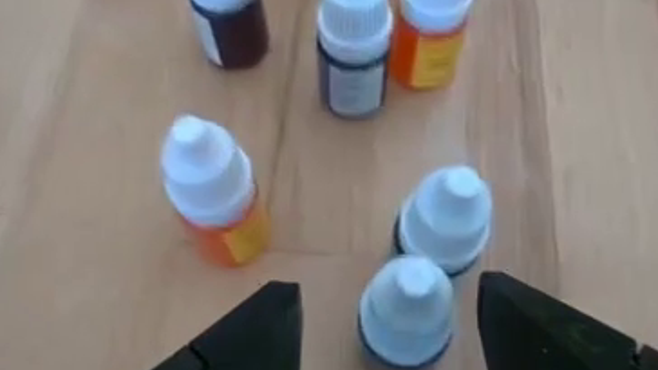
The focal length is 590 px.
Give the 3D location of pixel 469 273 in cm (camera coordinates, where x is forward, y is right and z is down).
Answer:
(14.2, 3.4, 2.2)

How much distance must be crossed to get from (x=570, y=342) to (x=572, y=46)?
0.12 metres

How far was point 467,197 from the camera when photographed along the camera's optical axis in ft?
0.33

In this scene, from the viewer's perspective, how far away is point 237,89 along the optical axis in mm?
167

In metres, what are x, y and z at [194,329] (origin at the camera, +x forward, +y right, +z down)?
(0.138, -0.032, 0.034)

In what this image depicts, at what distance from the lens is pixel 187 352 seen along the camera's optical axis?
2.84 inches

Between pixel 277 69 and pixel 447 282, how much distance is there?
9.5 centimetres

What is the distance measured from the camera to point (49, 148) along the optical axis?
6.29 inches

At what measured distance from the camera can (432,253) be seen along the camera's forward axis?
110 mm

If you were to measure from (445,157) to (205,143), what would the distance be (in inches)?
2.85

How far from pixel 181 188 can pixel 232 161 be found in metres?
0.01

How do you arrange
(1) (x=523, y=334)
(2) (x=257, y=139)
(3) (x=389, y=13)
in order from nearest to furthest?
1. (1) (x=523, y=334)
2. (3) (x=389, y=13)
3. (2) (x=257, y=139)

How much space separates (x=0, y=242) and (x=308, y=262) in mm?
78

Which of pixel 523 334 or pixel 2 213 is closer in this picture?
pixel 523 334

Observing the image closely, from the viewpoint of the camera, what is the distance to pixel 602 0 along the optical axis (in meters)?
0.18

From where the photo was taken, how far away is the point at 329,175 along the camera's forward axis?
0.15 metres

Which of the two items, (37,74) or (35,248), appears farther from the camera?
(37,74)

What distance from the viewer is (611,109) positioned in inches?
6.39

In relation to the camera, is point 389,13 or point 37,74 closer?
point 389,13

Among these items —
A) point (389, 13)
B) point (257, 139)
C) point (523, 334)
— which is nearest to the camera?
point (523, 334)

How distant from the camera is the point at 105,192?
15.4 centimetres

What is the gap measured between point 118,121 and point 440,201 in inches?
3.95

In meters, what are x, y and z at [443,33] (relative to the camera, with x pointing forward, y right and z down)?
(0.145, 0.028, -0.037)
